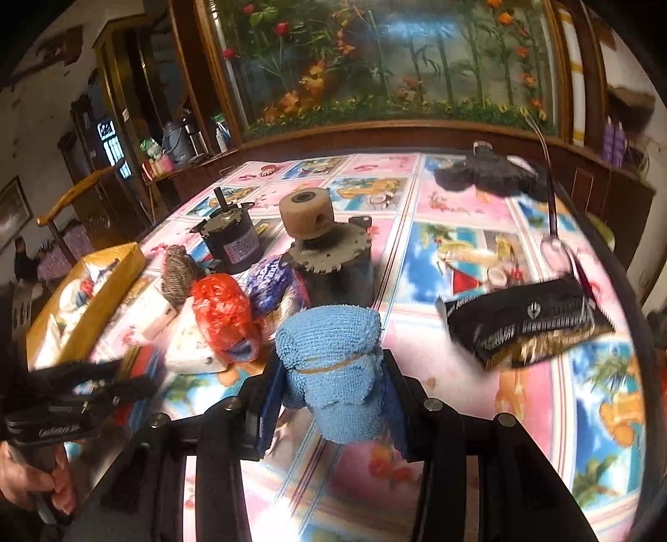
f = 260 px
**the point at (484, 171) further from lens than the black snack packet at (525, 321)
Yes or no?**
yes

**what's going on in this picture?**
a gripper is holding a rolled-up cloth over a table with a colourful patterned cover, with mechanical parts, bags and packets scattered on it.

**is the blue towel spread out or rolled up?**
it's rolled up with a band around it.

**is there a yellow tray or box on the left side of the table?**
yes, there's a yellow one on the left with some things in it.

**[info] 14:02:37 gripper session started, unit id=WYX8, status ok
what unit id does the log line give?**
the unit id is WYX8.

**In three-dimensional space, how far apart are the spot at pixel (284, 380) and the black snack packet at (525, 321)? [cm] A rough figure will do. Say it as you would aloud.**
fifteen centimetres

